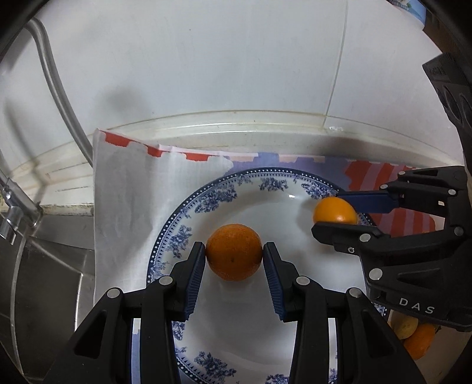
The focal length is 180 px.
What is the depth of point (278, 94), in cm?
16.1
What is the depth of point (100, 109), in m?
0.152
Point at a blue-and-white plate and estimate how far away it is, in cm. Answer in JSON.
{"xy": [233, 339], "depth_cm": 10.4}
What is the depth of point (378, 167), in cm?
20.3
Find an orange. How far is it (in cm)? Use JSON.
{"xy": [233, 252], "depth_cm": 10.8}
